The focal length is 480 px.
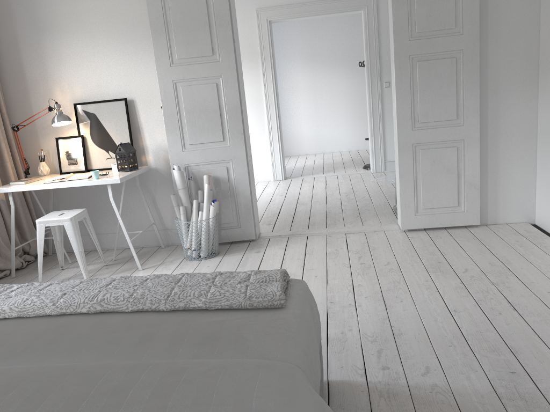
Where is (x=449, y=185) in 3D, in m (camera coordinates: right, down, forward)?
(1.48, -0.16, 4.05)

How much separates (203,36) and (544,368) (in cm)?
333

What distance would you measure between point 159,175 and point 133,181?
262mm

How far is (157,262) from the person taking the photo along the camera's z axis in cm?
407

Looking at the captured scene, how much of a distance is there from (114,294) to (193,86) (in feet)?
8.53

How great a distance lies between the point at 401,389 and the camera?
2046mm

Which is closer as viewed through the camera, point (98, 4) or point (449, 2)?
point (449, 2)

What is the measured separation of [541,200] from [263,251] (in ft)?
7.73

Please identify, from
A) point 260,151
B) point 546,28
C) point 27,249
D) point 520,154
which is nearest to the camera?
point 546,28

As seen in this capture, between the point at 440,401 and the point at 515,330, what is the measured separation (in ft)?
2.44

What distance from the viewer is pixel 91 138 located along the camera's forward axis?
14.1 ft

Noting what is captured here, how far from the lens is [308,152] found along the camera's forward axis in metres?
9.99

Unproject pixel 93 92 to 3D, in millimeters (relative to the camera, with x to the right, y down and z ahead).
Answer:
(-1617, -1003, 4249)

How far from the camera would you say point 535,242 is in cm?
362

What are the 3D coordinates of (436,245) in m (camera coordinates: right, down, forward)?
(1.28, 0.33, 3.77)

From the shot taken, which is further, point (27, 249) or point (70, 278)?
point (27, 249)

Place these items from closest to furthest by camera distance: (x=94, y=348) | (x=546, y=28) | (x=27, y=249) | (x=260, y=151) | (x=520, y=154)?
(x=94, y=348) < (x=546, y=28) < (x=520, y=154) < (x=27, y=249) < (x=260, y=151)

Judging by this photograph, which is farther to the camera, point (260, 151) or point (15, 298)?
point (260, 151)

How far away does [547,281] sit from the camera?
116 inches

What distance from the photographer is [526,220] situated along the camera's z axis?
162 inches

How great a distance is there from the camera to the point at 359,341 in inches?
97.1

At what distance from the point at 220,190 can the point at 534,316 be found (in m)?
2.63

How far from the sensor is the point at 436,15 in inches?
148
